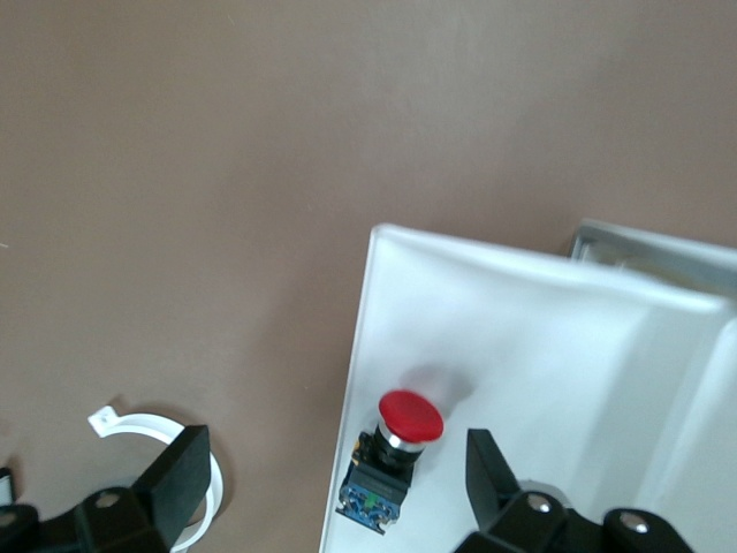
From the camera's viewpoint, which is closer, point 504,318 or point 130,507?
point 130,507

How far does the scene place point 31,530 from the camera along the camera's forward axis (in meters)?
0.099

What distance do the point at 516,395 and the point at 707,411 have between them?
0.295 feet

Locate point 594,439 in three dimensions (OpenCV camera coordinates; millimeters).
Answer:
(124, 90, 245)

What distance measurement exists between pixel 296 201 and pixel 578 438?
11.28 inches

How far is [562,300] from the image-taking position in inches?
8.99

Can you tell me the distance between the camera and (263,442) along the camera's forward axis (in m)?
0.468

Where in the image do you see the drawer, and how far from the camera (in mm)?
[553, 334], 237 mm

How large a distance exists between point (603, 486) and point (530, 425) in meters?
0.052

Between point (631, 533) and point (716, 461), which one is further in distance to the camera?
point (716, 461)

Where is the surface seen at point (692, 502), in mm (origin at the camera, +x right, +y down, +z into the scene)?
(162, 114, 223)

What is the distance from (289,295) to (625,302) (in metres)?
0.288

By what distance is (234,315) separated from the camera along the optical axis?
0.437m

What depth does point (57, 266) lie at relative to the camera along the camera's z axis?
17.79 inches

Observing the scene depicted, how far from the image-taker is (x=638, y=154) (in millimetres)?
352

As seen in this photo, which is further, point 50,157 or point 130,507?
point 50,157

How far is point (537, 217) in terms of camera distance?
14.77 inches

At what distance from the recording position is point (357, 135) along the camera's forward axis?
379 mm
